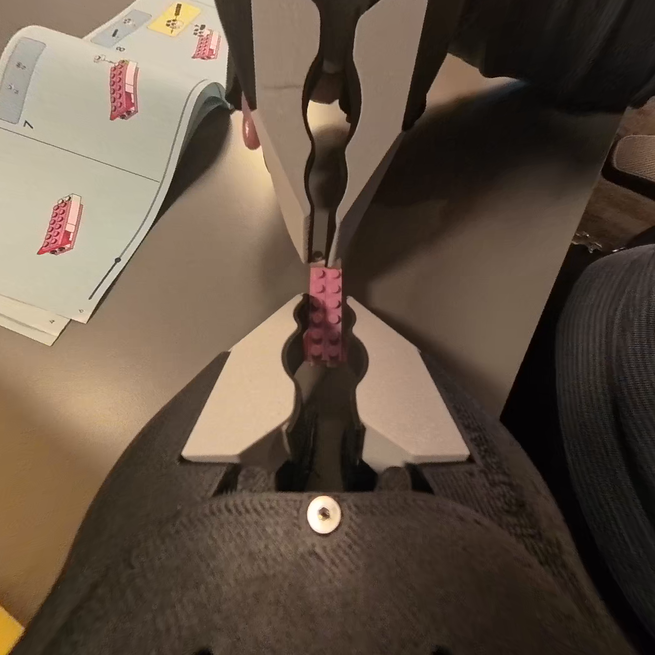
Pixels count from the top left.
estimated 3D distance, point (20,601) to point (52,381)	3 in
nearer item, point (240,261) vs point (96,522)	point (96,522)
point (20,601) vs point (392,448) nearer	point (392,448)
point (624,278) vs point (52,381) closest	point (52,381)
